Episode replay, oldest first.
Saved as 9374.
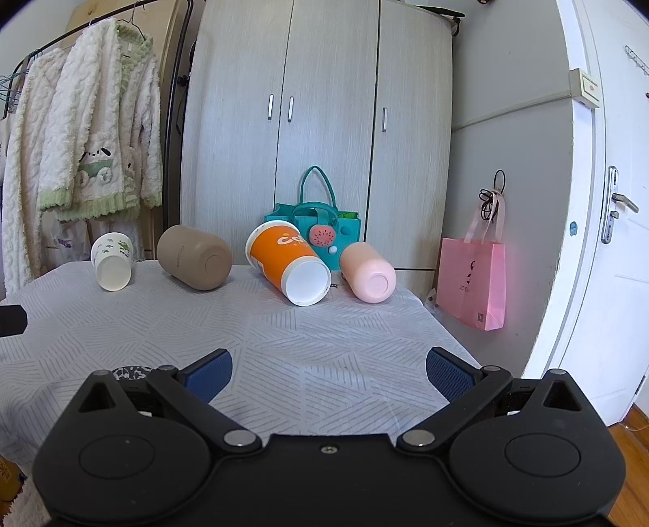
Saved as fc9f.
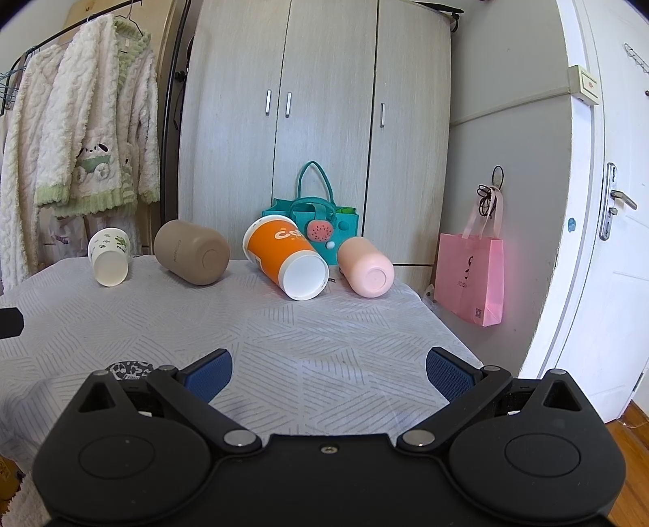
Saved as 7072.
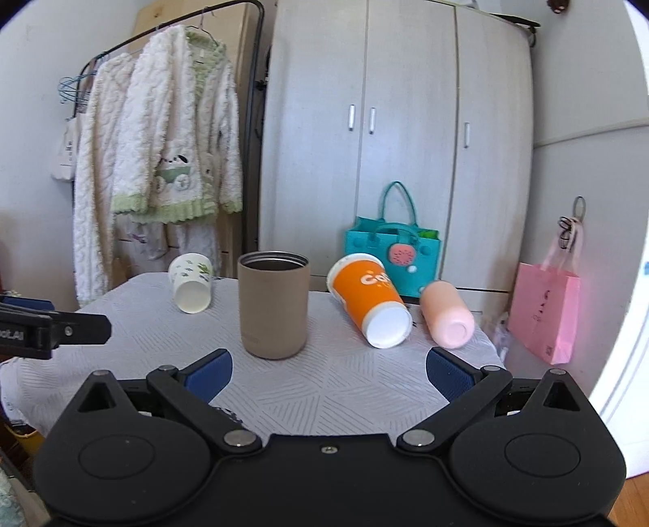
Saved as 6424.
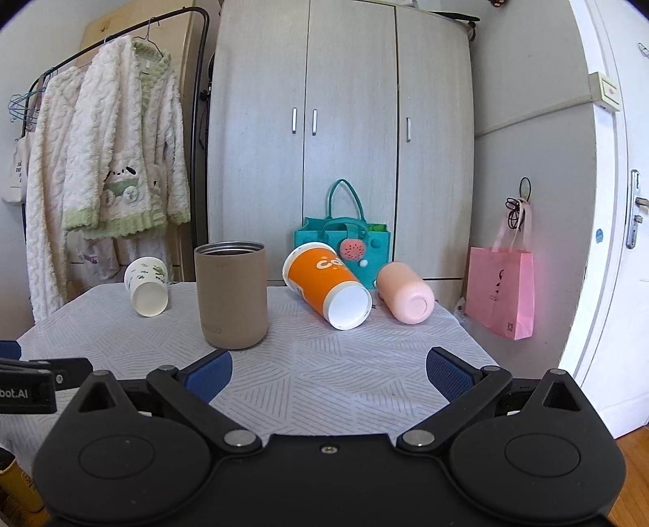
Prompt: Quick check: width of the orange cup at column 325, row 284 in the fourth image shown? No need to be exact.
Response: 7 centimeters or so.

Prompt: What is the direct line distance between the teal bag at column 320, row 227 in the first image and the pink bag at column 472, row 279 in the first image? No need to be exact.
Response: The distance is about 51 centimeters.

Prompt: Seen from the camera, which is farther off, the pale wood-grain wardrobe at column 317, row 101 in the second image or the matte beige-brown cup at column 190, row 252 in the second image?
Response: It's the pale wood-grain wardrobe.

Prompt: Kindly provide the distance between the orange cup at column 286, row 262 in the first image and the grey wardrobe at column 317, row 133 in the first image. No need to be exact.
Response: It's about 83 centimeters.

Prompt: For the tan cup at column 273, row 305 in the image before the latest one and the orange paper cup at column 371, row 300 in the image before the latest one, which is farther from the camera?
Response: Probably the orange paper cup.

